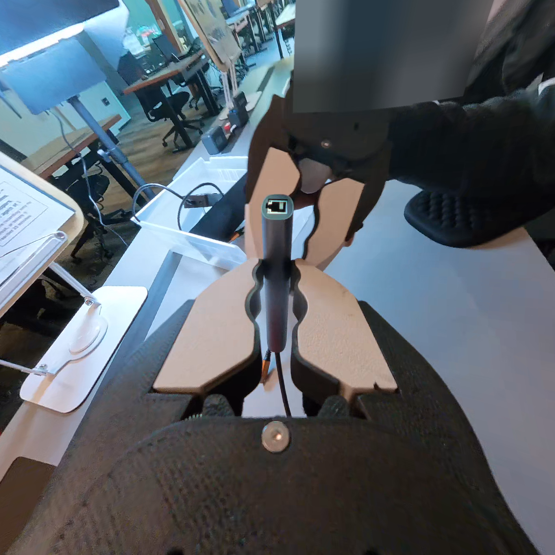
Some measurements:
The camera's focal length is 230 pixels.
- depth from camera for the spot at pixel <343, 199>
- 0.160 m
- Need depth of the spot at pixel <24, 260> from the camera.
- 0.321 m
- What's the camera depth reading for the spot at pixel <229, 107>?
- 1.004 m
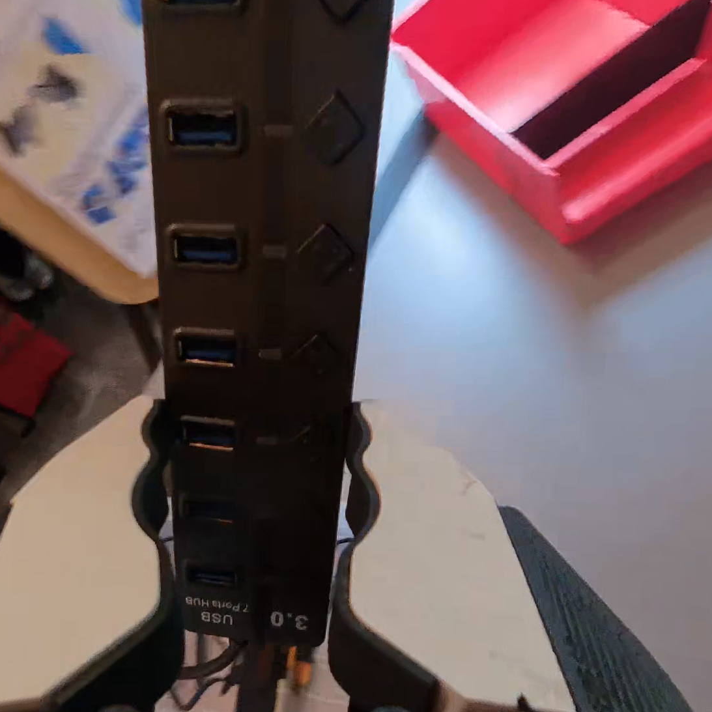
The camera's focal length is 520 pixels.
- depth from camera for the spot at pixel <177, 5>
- 0.103 m
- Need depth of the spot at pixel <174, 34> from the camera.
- 0.104 m
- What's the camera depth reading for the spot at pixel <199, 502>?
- 0.127 m
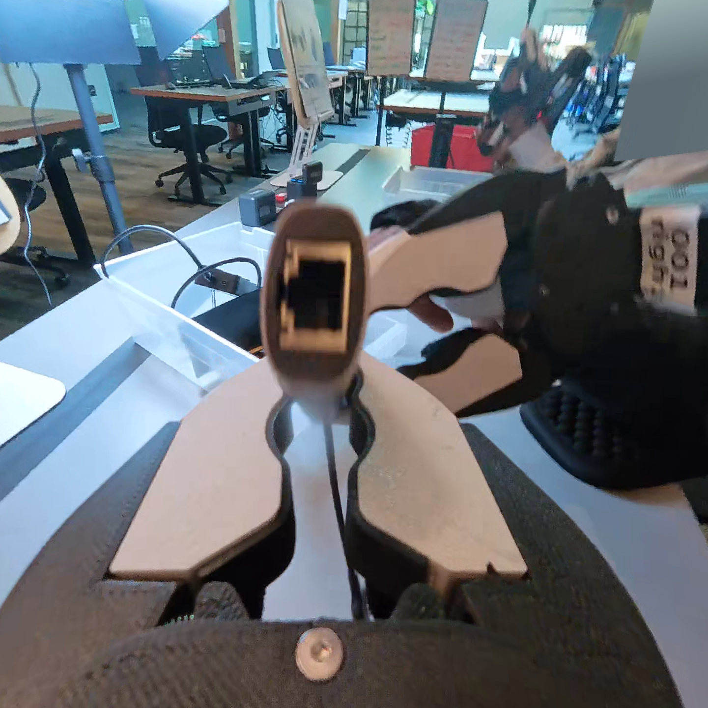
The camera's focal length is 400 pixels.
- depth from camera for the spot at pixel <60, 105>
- 4.625 m
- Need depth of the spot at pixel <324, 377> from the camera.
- 0.061 m
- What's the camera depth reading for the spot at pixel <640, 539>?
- 0.326 m
